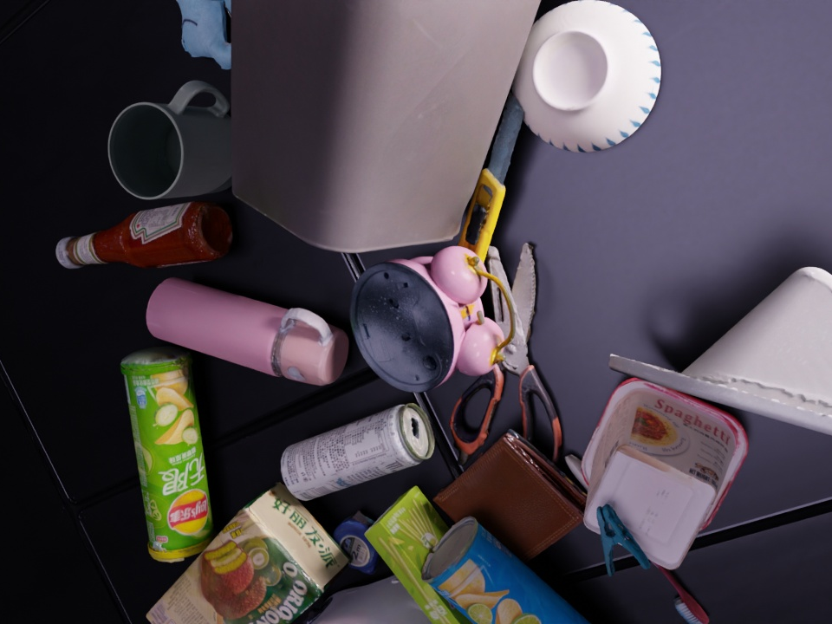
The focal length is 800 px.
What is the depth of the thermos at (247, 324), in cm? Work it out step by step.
Edges: (146, 308), (348, 356)
Real size across the line of sight ≈ 20.0 cm
Size in the image = √((348 - 146)² + (356 - 308)²) = 208 px
Depth = focal length × real size / size in the image = 800 × 20.0 / 208 = 76.9 cm
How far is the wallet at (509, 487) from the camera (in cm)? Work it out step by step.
Edges: (473, 461), (555, 543)
Real size across the line of sight ≈ 10.5 cm
Size in the image = √((555 - 473)² + (543 - 461)²) = 116 px
Depth = focal length × real size / size in the image = 800 × 10.5 / 116 = 72.4 cm
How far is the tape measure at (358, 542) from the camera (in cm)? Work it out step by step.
Edges: (360, 511), (360, 571)
Real size across the line of sight ≈ 6.1 cm
Size in the image = 571 - 511 = 60 px
Depth = focal length × real size / size in the image = 800 × 6.1 / 60 = 81.3 cm
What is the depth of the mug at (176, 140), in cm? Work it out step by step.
Edges: (108, 140), (231, 140)
Real size across the line of sight ≈ 11.3 cm
Size in the image = 231 - 108 = 123 px
Depth = focal length × real size / size in the image = 800 × 11.3 / 123 = 73.5 cm
